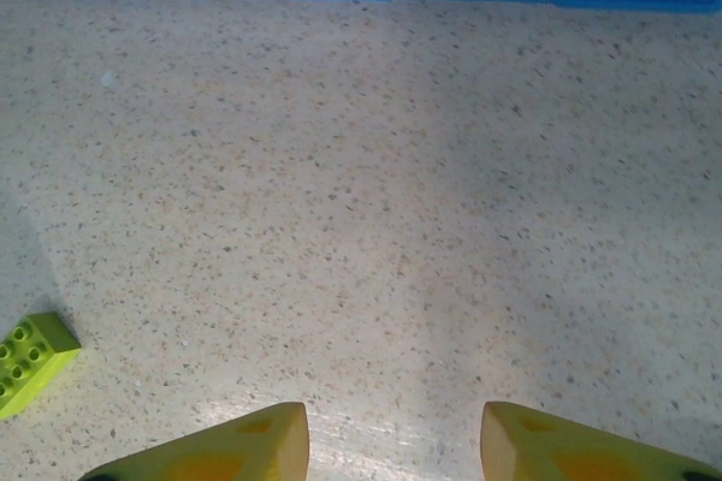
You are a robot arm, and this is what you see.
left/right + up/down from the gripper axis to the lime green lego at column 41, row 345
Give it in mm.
The gripper should go 207 mm to the left and 101 mm down.

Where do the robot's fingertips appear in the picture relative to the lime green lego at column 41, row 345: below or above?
In the picture, the robot's fingertips are below the lime green lego at column 41, row 345.

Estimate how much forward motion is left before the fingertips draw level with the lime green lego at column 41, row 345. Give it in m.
Close to 0.154 m.

